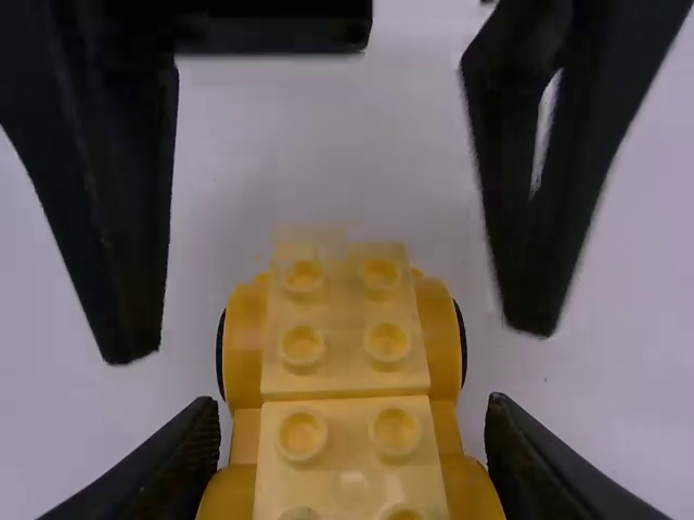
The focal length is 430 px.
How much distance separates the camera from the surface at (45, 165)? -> I'd say 0.060 m.
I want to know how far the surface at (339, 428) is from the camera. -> About 0.072 m.
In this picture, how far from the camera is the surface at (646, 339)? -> 0.130 m from the camera.
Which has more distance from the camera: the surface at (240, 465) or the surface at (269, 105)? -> the surface at (269, 105)
